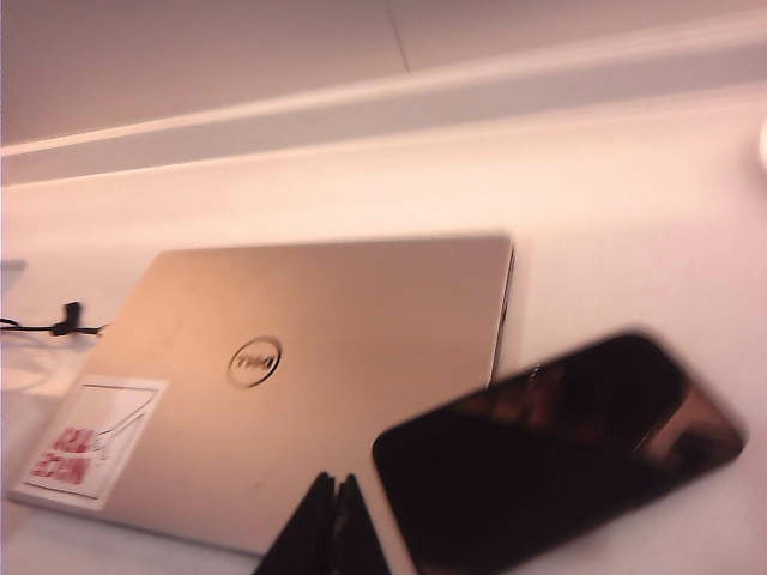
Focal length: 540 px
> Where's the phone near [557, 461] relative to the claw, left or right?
Right
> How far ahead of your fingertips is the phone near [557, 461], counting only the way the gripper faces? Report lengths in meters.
Approximately 0.118 m
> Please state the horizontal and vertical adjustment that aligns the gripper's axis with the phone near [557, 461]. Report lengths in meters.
0.086 m right and 0.126 m down
